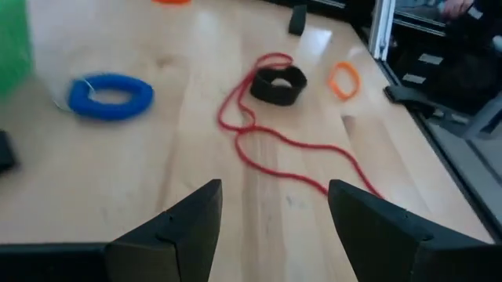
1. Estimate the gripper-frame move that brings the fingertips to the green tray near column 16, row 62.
left: 6.3 inches; up: 1.9 inches; forward: 2.7 inches
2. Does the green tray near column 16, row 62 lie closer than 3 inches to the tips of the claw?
no
